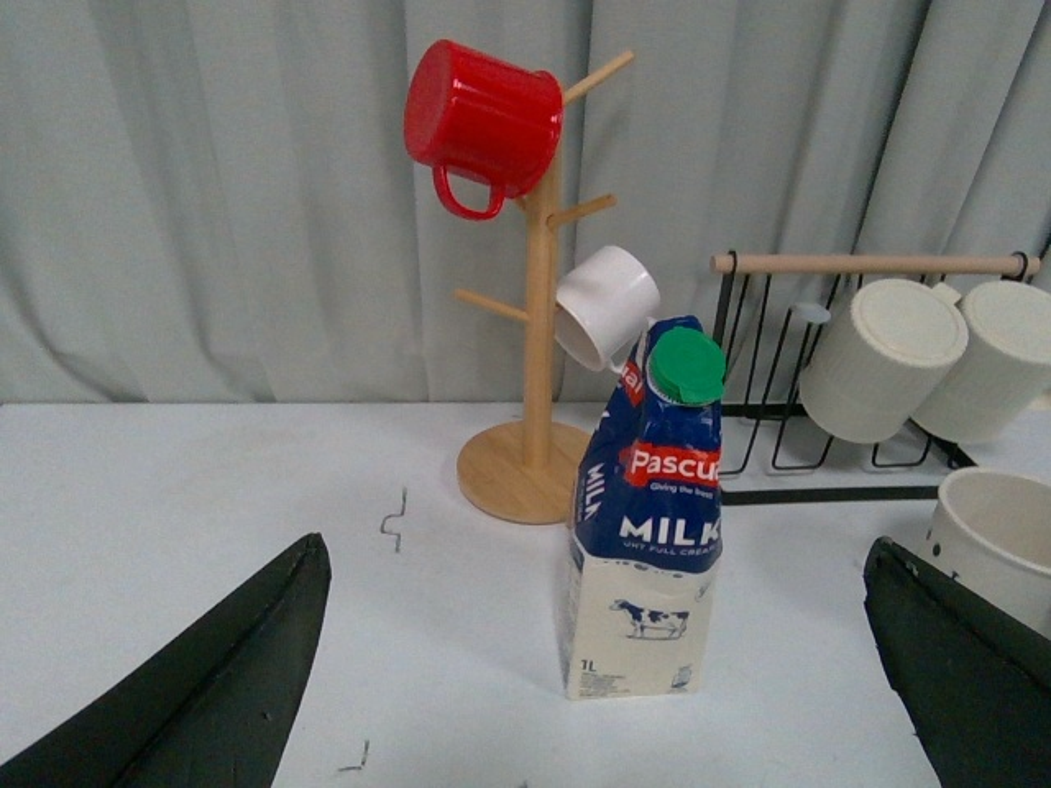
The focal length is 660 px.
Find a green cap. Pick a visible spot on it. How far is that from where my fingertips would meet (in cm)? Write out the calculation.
Where the fingertips would meet: pixel (583, 542), depth ≈ 10.2 cm
Green cap: pixel (687, 361), depth ≈ 26.3 cm
Forward = object depth − fingertip depth = 26.3 − 10.2 = 16.1 cm
Right of the fingertips ≈ 5.6 cm
Down from the fingertips ≈ -3.8 cm
Total distance = √(forward² + right² + down²) = √(16.1² + 5.6² + (-3.8)²) = 17.5 cm
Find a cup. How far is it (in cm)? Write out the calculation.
Position in the image: (608, 299)
Opposite edges: (571, 354), (633, 257)
Apparent span = √((633 − 571)² + (354 − 257)²) = 115 px
Physical span ≈ 8.7 cm
Distance = focal length × physical span ÷ apparent span = 660 × 8.7 ÷ 115 = 49.9 cm
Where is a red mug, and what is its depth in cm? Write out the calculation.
Position in the image: (483, 115)
Opposite edges: (452, 212), (500, 62)
Apparent span = √((500 − 452)² + (212 − 62)²) = 157 px
Physical span ≈ 8.3 cm
Distance = focal length × physical span ÷ apparent span = 660 × 8.3 ÷ 157 = 34.9 cm
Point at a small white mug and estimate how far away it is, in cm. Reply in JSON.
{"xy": [1002, 517], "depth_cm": 41.2}
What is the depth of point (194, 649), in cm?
7.3
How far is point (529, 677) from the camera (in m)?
0.374
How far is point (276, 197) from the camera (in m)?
0.487
